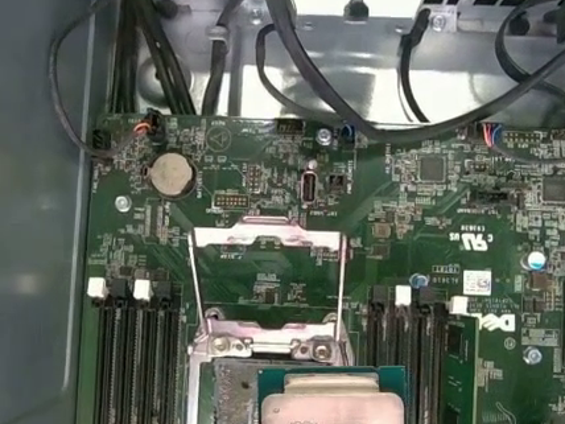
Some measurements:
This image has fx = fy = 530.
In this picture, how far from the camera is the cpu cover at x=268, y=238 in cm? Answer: 24.3 centimetres.
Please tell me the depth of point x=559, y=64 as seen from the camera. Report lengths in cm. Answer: 23.0 centimetres.
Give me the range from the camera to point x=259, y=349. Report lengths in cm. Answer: 23.5 centimetres.
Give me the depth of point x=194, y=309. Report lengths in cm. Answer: 24.5 centimetres.
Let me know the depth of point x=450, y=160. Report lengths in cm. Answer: 24.8 centimetres.
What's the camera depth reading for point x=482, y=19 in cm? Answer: 27.2 centimetres.
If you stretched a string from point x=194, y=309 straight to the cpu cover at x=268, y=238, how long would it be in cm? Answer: 4.8 centimetres.
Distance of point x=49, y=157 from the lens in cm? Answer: 22.0 centimetres.
